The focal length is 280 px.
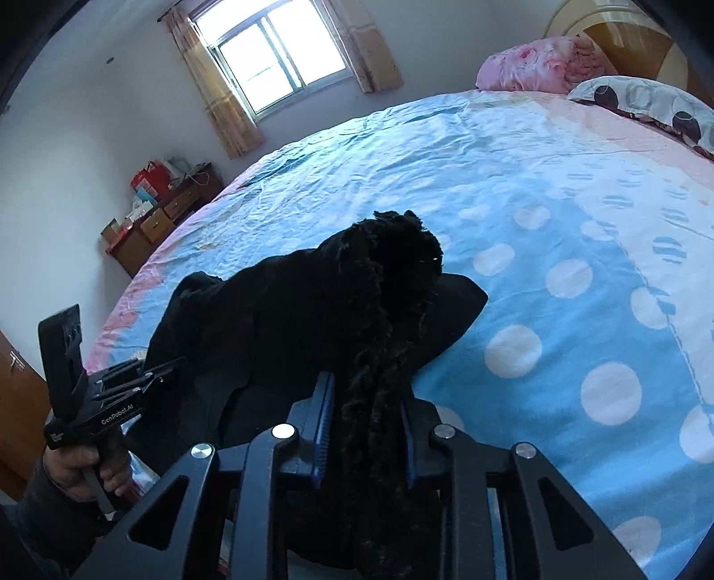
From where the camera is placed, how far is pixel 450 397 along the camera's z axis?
12.5cm

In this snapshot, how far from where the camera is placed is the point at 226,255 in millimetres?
418

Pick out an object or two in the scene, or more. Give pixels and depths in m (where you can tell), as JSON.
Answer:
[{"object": "wooden dresser", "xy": [164, 214], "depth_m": 1.679}, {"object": "pants", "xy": [383, 277]}]

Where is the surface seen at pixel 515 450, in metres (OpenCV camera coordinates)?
(0.046, 0.043, 0.063)

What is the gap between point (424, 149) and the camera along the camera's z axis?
0.397 meters

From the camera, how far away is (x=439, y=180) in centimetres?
30.4

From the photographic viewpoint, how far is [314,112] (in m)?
1.867

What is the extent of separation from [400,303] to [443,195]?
0.202 meters

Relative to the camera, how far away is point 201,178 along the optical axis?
2.065 meters

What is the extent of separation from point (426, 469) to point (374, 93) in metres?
2.391

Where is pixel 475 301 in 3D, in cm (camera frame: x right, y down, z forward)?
(6.5, -0.3, 14.4)

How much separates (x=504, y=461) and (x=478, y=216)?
208 mm

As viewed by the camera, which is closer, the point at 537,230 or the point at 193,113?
the point at 537,230

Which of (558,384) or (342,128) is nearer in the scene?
(558,384)

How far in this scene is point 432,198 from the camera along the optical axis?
275mm

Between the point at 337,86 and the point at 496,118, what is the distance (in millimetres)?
1915

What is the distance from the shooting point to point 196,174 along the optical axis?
201.0cm

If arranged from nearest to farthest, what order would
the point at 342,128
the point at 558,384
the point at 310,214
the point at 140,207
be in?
the point at 558,384, the point at 310,214, the point at 342,128, the point at 140,207
